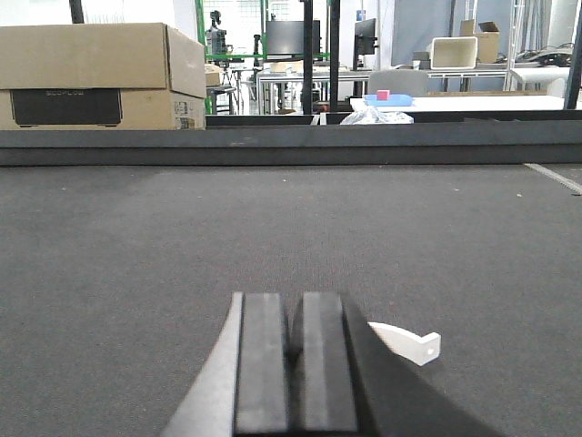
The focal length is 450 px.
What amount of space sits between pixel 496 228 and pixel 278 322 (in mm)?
587

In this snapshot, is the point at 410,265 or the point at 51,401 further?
the point at 410,265

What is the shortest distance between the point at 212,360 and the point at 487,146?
0.94 metres

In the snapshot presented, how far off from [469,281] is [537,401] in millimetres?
173

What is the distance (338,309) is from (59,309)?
0.43 m

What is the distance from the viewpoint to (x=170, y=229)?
0.64 meters

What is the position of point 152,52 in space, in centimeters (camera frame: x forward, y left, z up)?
(93.9, 28.7, 31.6)

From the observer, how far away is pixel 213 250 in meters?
0.57

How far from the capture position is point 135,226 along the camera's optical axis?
657 mm

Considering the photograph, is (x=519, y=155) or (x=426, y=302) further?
(x=519, y=155)

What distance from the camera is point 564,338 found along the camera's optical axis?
1.262ft

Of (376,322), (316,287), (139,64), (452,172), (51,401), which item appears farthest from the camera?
(139,64)

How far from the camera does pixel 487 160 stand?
93.2 cm

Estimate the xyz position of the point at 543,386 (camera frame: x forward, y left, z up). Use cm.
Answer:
(33.2, -18.5, -13.4)

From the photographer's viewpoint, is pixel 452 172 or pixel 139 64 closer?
pixel 452 172

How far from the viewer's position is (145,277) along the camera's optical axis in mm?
511

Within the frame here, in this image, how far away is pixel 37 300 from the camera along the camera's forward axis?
0.47 m

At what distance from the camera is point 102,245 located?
59.7 cm

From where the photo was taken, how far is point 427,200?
28.79 inches

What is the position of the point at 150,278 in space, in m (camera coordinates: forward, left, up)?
(0.508, 0.158, -0.083)

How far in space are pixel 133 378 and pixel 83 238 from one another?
32.2 cm

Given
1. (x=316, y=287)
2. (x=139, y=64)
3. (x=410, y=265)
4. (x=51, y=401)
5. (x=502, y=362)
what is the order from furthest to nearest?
1. (x=139, y=64)
2. (x=410, y=265)
3. (x=316, y=287)
4. (x=502, y=362)
5. (x=51, y=401)

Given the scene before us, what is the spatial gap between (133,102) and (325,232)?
0.58 meters
